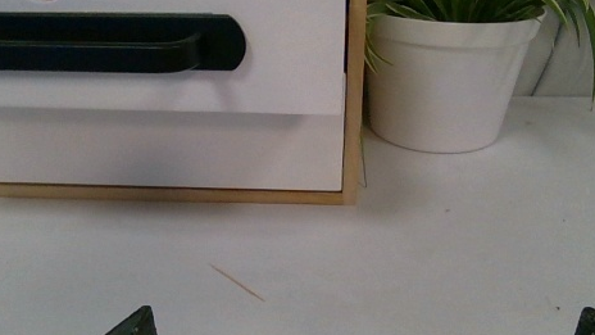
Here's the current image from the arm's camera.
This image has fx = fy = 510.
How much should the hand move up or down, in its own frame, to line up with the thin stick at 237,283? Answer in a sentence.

The gripper's vertical error to the thin stick at 237,283, expressed in its own frame, is 15.1 centimeters down.

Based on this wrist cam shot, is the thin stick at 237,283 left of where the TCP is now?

Yep.

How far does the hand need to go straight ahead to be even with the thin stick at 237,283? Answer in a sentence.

The axial distance from the jaws to the thin stick at 237,283 is 19.8 centimeters.

